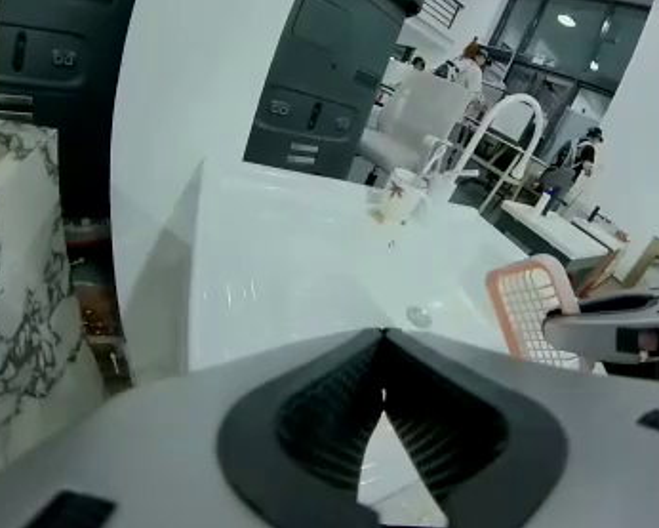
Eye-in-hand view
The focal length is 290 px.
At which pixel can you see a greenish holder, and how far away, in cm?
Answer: I can't answer that: there isn't a greenish holder in the photo.
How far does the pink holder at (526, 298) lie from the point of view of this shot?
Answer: ~22.2 cm
